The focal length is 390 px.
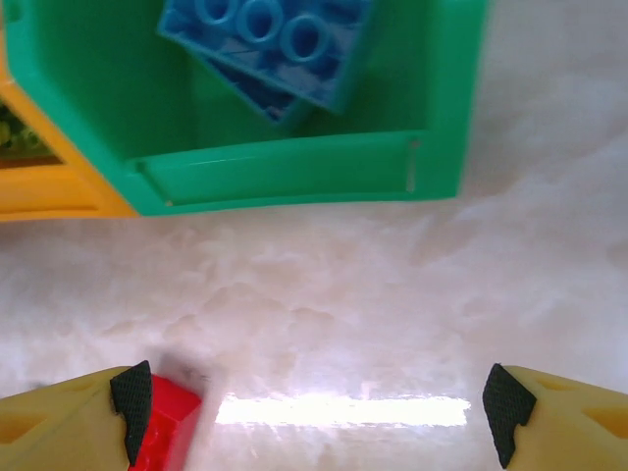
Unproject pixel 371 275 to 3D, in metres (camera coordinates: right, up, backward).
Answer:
(0.024, -0.015, -0.164)

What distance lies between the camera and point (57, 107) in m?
0.111

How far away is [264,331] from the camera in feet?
0.591

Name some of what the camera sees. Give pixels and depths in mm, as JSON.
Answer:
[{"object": "red brick", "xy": [161, 422], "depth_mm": 172}, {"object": "green bin", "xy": [284, 172], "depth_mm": 128}]

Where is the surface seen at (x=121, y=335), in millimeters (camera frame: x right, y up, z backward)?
(-102, -50, -202)

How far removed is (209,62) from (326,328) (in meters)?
0.118

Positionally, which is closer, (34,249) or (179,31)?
(179,31)

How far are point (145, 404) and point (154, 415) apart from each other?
9.4cm

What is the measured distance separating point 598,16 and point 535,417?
0.460 feet

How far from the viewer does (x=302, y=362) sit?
17.7cm

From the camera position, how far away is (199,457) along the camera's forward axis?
0.196 m

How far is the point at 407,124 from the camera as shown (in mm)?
152

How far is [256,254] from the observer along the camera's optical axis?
17.8 cm

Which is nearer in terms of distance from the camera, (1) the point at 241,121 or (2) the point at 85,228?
(1) the point at 241,121

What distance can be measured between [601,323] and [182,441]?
0.611 ft

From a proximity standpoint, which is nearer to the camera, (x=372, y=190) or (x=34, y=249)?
(x=372, y=190)

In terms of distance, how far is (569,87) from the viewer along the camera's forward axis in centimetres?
13.9

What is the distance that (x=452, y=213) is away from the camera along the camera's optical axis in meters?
0.153
